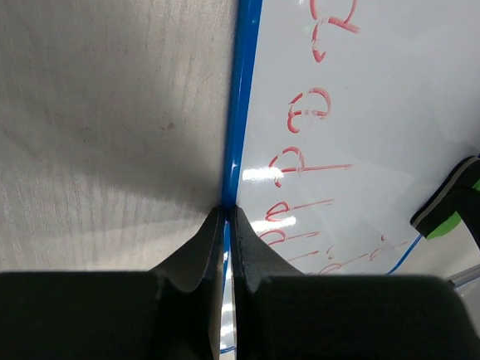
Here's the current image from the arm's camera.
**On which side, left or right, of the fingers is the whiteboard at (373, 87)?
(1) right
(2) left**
1

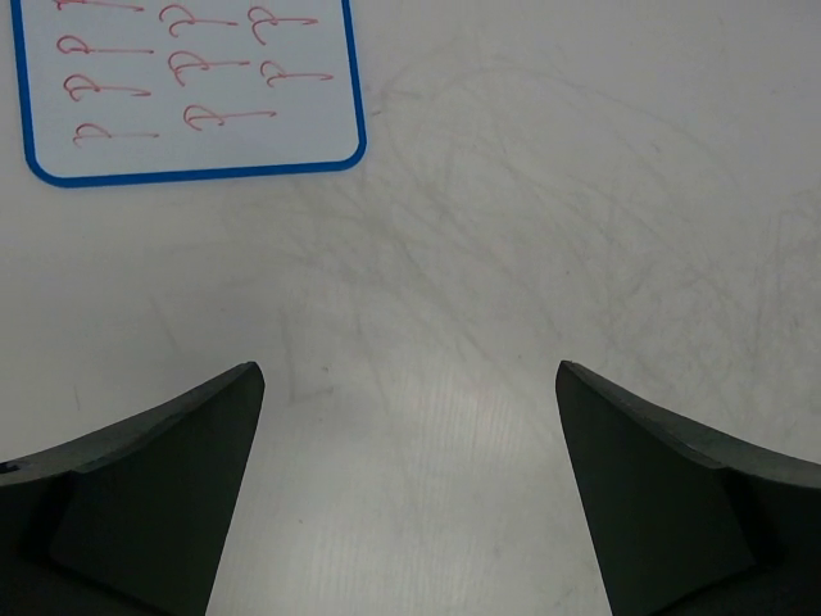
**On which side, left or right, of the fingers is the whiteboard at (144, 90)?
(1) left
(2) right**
1

